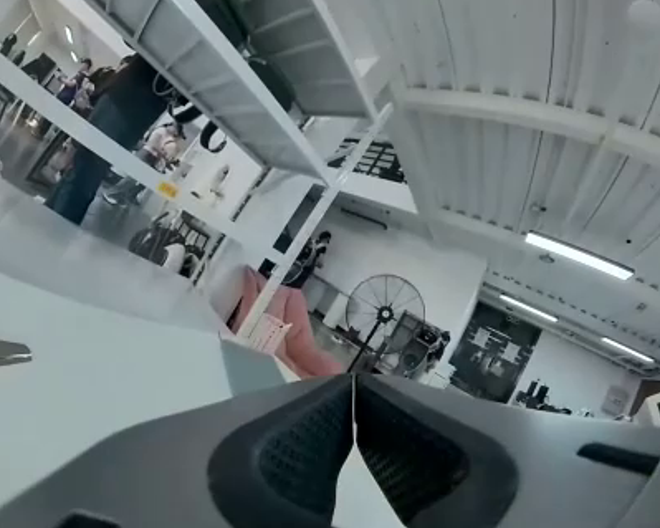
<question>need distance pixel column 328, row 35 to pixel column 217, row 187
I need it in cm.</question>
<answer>364.6 cm</answer>
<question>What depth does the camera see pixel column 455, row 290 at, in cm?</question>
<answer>412.8 cm</answer>
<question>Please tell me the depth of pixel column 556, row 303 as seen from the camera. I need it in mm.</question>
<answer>3817 mm</answer>
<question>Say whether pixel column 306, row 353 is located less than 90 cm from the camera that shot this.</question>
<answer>no</answer>
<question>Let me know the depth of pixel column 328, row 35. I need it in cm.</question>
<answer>80.5 cm</answer>
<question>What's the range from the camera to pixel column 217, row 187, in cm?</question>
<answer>392.9 cm</answer>
